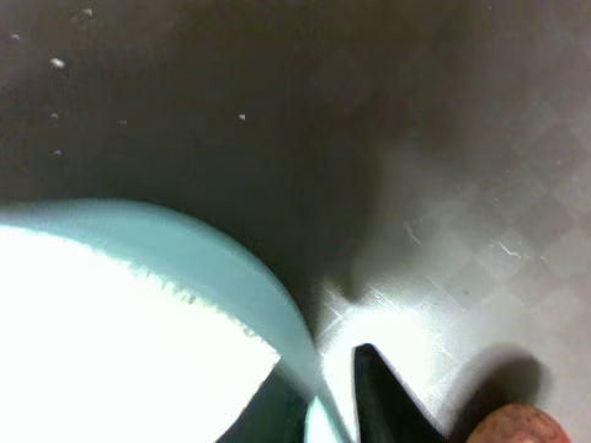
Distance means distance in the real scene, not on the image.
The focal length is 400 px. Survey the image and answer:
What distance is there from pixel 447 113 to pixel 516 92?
0.054 feet

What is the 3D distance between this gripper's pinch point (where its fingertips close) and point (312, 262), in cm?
2.5

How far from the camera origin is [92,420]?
12.7 cm

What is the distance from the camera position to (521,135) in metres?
0.091

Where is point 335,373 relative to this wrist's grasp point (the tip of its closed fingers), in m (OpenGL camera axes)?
(0.005, -0.011, -0.021)

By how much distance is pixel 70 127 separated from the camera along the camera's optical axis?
96 mm

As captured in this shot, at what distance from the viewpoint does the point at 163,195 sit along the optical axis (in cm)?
10.1

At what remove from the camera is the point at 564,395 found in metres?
0.116

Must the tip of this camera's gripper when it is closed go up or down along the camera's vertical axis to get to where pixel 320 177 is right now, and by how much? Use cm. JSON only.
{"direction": "up", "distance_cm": 4.4}

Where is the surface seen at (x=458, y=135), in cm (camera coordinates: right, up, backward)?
(3.9, 2.0, -9.2)

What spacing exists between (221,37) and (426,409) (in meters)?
0.117

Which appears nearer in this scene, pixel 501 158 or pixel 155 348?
pixel 501 158

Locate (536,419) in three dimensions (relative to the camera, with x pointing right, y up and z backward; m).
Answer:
(0.067, -0.055, -0.106)

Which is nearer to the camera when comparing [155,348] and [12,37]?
[12,37]

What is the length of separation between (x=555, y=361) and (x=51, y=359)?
14.7 cm

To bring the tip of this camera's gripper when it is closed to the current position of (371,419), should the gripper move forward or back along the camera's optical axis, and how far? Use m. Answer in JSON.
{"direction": "back", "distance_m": 0.032}

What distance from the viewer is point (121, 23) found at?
0.088 metres

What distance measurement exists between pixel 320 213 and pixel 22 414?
0.353ft

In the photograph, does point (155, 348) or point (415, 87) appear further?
point (155, 348)

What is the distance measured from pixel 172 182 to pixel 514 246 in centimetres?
8.8

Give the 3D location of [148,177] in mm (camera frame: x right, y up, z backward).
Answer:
(-35, 11, -99)

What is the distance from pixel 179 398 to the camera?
124 mm

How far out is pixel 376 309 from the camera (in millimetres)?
108

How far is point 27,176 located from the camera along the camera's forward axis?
10.0 centimetres
